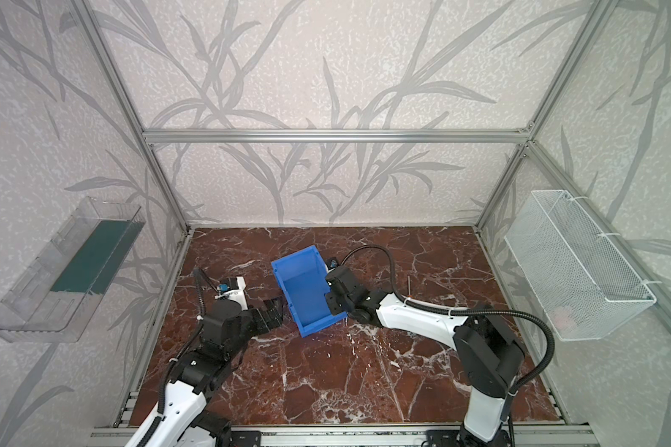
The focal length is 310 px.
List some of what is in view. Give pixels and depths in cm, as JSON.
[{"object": "aluminium frame horizontal bar", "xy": [500, 136], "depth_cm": 95.6}]
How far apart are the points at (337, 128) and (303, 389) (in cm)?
78.0
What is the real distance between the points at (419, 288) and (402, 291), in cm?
6.2
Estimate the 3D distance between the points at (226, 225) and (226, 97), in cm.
52.2
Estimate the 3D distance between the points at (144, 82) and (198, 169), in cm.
29.0
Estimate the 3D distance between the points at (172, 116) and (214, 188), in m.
0.271
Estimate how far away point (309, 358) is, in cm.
90.2
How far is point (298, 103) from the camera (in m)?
0.912
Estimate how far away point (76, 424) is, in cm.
73.2
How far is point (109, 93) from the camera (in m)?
0.837
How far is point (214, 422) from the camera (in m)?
0.669
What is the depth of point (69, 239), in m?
0.711
